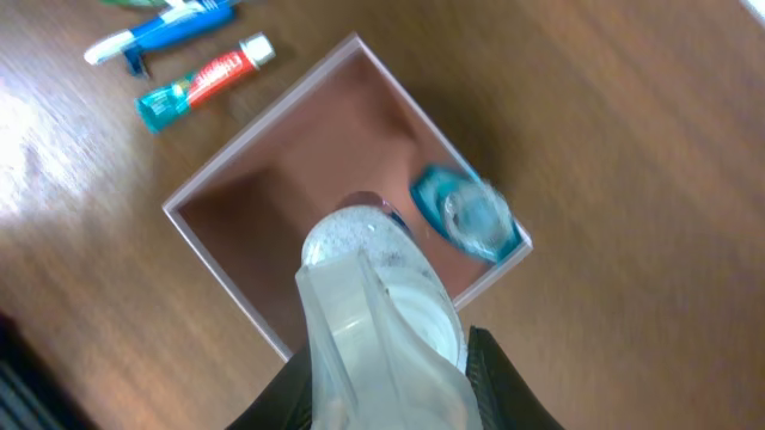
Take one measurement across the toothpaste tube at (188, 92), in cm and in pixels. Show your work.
Physical size ≈ 14.3 cm
Endpoints: (143, 118), (271, 47)
Size in pixels = √((271 - 143)² + (118 - 47)²) = 146 px
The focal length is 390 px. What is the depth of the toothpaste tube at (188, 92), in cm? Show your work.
Depth = focal length · physical size / size in pixels = 390 · 14.3 / 146 = 38.2 cm
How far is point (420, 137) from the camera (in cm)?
36.3
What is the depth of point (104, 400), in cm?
38.5
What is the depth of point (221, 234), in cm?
34.4
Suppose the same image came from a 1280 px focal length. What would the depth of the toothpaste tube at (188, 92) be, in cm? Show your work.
Depth = focal length · physical size / size in pixels = 1280 · 14.3 / 146 = 125.4 cm
